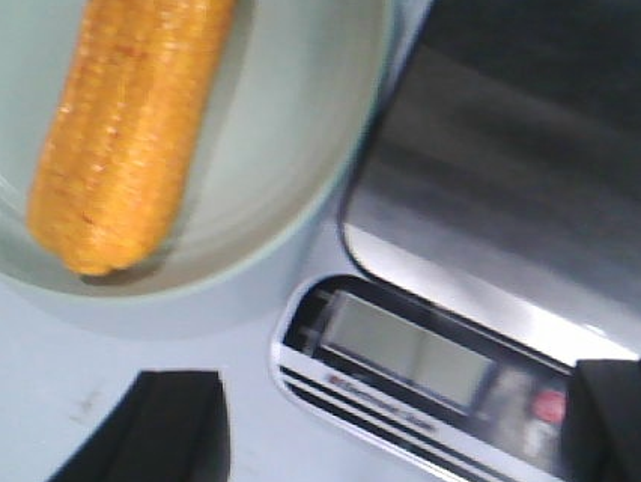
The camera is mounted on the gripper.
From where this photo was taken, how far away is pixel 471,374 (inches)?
About 9.4 inches
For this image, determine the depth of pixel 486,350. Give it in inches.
About 9.3 inches
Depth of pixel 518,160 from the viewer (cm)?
About 21.1 centimeters
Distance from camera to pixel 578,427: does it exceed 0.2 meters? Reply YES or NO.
NO
